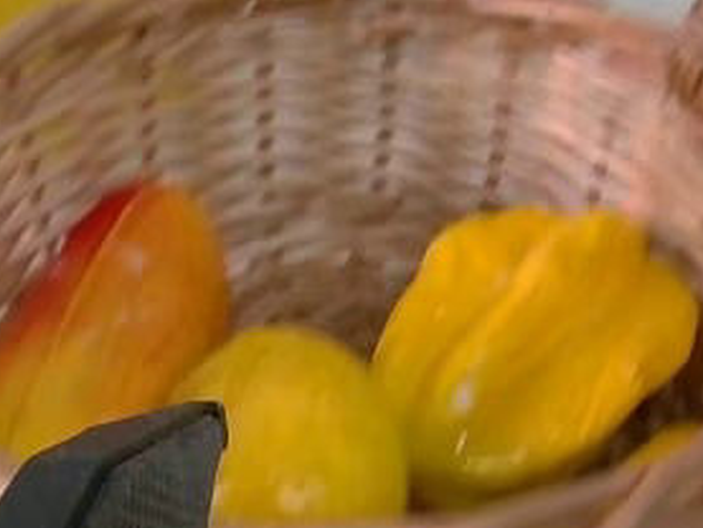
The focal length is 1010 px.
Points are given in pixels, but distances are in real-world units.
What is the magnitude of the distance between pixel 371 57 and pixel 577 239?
0.255 feet

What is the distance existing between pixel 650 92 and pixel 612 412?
7.7 cm

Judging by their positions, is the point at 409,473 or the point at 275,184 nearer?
the point at 409,473

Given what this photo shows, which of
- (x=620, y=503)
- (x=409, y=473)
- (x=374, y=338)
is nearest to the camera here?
(x=620, y=503)

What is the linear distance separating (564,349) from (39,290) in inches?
4.75

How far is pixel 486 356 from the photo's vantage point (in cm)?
21.8

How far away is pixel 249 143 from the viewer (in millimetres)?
287

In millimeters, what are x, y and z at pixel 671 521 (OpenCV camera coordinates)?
(44, 35, 132)

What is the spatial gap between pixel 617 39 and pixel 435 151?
0.063m

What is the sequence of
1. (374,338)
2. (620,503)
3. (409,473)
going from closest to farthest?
(620,503), (409,473), (374,338)

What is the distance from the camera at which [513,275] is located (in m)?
0.232

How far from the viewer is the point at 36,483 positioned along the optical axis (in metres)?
0.078

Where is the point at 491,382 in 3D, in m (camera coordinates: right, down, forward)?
(0.031, 0.026, 0.216)

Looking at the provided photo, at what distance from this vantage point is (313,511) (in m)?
0.187

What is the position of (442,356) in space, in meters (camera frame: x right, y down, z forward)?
(0.021, 0.021, 0.222)

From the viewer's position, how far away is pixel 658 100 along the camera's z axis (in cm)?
23.3

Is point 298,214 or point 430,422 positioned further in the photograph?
point 298,214

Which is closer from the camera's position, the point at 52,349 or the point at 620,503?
the point at 620,503

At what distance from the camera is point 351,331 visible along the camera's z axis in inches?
11.59

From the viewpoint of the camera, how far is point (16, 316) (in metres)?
0.237

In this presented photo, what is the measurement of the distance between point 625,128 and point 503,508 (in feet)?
0.462

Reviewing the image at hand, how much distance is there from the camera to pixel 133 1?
24.9cm
